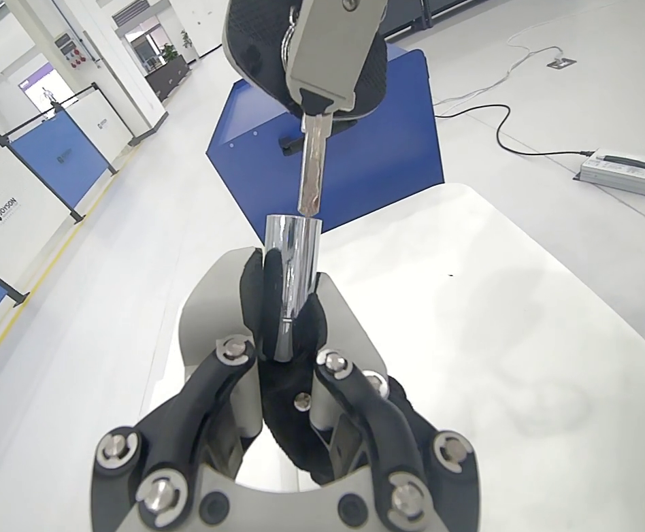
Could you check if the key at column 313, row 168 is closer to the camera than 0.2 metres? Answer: Yes
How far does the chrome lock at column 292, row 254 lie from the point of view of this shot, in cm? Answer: 10.6 centimetres, roughly.
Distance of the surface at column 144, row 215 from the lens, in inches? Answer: About 116.8 inches from the camera.
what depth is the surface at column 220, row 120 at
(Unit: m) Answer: 0.757 metres.
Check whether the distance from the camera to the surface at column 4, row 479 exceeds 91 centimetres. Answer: Yes
